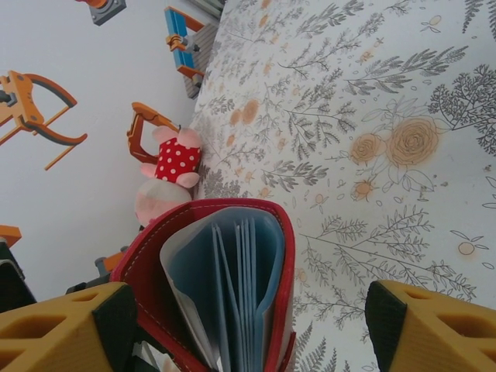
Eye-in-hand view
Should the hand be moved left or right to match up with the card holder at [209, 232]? Left
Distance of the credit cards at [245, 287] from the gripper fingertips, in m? 0.011m
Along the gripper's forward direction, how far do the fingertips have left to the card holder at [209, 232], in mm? 29mm
